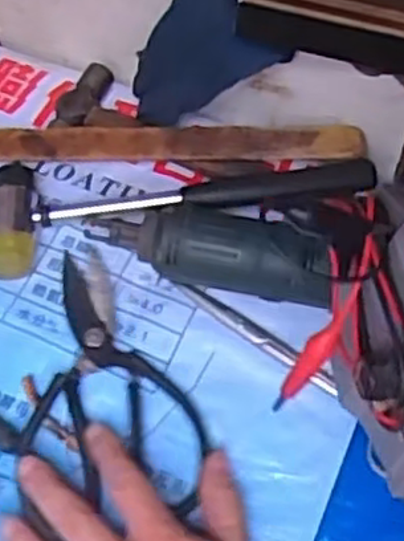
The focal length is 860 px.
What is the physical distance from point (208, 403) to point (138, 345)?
5.9cm

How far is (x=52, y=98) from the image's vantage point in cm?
65.7

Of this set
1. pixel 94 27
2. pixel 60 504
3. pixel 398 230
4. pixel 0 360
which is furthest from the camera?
pixel 94 27

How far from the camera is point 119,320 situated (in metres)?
0.575

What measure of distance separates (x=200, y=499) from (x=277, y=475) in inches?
1.86

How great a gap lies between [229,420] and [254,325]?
0.064 meters

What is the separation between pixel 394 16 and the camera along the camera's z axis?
1.644 ft

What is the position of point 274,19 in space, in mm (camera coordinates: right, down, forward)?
(45, -152, 509)

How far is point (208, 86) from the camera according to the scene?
590 mm

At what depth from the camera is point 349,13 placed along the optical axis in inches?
19.74

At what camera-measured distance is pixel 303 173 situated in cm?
59.2

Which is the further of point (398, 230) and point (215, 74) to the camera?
point (215, 74)

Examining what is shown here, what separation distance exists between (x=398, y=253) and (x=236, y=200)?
10.13 inches

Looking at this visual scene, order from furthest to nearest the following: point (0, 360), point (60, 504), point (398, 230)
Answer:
point (0, 360)
point (60, 504)
point (398, 230)

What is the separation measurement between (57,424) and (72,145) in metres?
0.200

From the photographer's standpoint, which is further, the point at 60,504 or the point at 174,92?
the point at 174,92

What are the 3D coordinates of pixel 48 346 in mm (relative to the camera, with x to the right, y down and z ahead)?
(-99, 48, 563)

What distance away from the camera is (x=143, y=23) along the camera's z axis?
2.025ft

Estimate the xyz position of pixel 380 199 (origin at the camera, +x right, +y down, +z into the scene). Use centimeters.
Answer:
(7.5, -3.0, 36.4)

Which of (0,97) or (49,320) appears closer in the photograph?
(49,320)

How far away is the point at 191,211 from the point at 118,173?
2.98 inches

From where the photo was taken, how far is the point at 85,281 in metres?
0.579

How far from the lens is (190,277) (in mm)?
566
